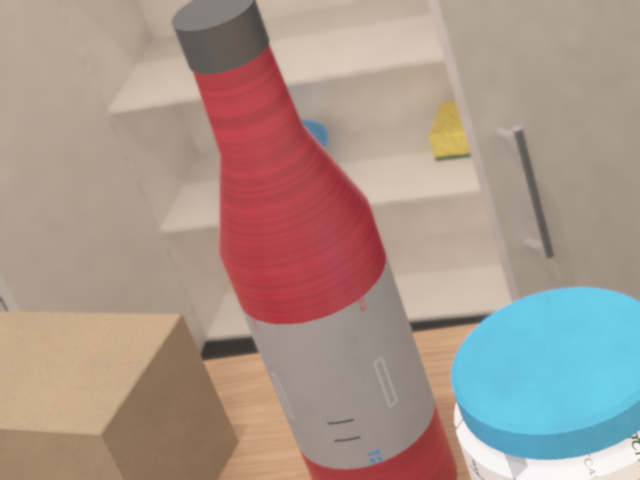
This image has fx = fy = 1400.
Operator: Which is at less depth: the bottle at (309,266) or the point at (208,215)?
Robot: the bottle at (309,266)
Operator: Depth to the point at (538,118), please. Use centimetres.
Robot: around 145 centimeters
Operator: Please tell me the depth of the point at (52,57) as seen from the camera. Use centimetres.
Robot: around 176 centimeters
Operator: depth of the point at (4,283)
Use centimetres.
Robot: around 157 centimeters
